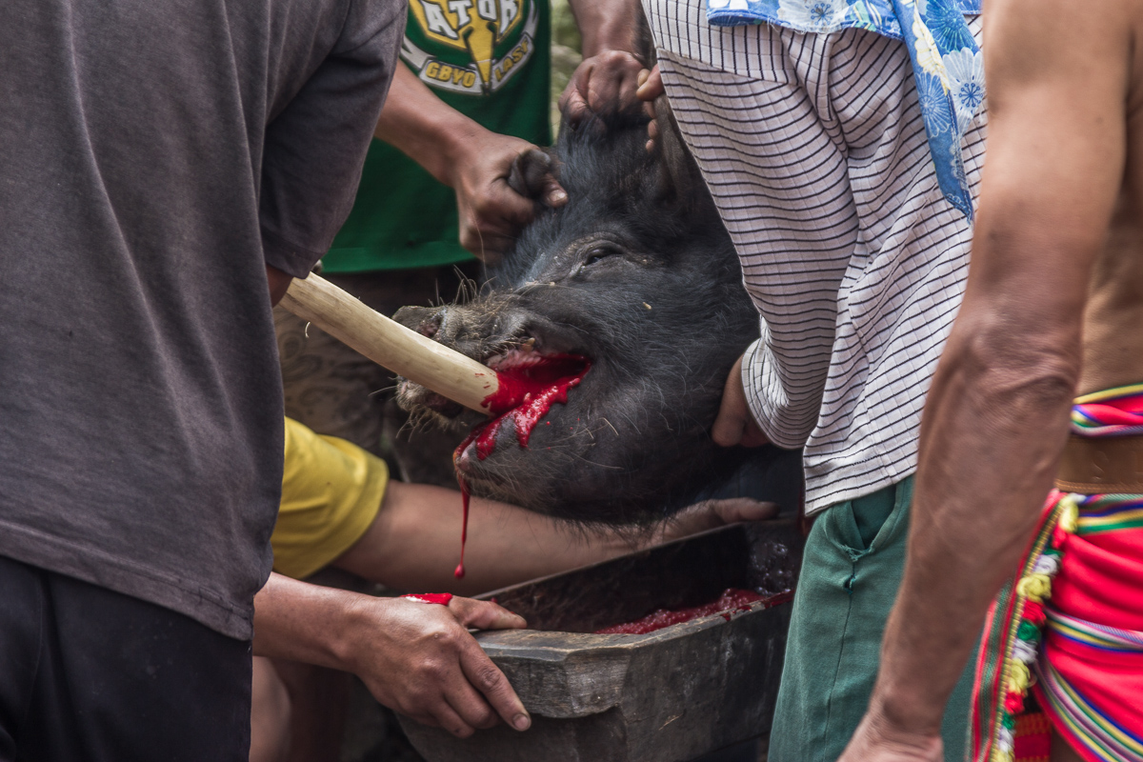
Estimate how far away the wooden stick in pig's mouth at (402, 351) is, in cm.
357.0
